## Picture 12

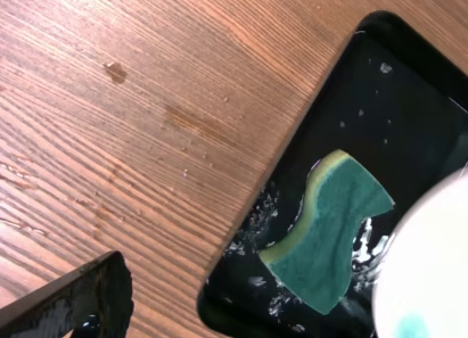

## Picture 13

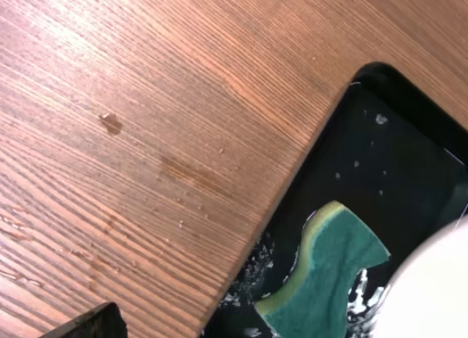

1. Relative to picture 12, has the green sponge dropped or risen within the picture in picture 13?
Dropped.
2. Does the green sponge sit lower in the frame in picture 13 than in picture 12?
Yes.
